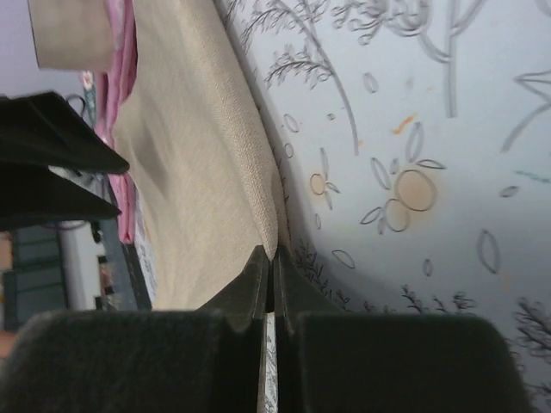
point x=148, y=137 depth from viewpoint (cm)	29.4
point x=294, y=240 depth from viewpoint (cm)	14.7
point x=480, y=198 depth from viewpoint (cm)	7.9
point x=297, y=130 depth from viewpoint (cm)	13.5
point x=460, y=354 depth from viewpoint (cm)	3.1
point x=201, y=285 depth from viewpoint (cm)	23.7
